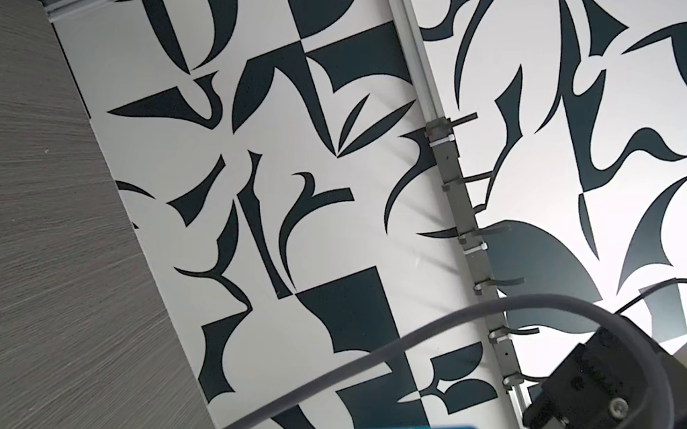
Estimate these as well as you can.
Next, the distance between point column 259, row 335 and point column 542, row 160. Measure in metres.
0.514
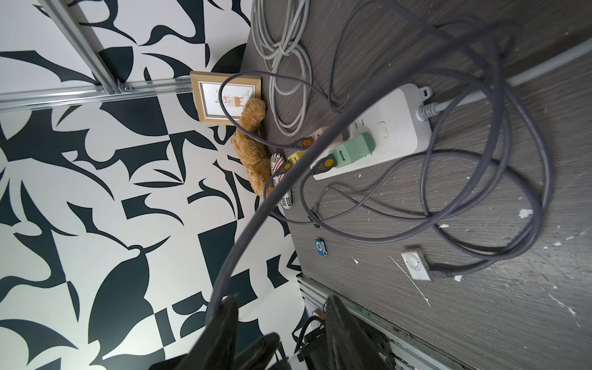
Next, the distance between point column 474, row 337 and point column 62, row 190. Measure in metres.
0.922
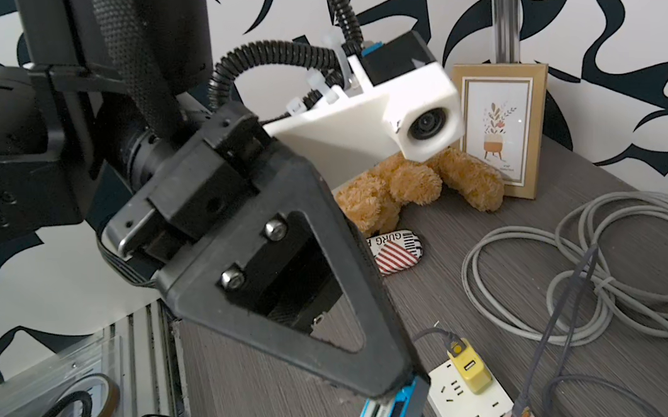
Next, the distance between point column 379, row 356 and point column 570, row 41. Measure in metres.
0.672
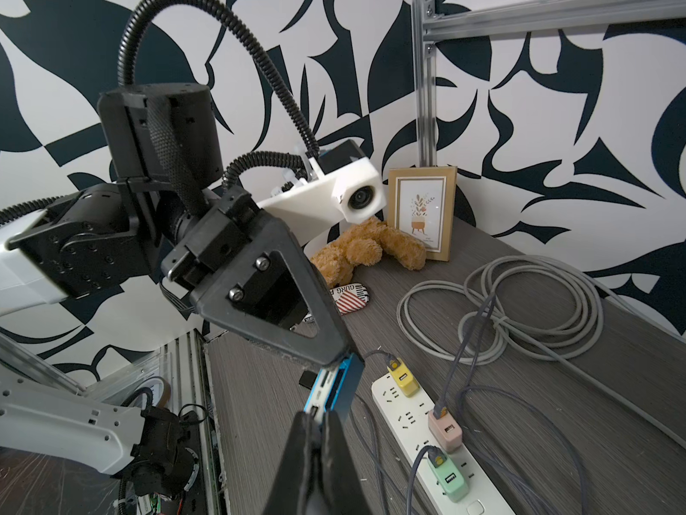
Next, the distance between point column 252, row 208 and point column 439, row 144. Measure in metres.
0.694
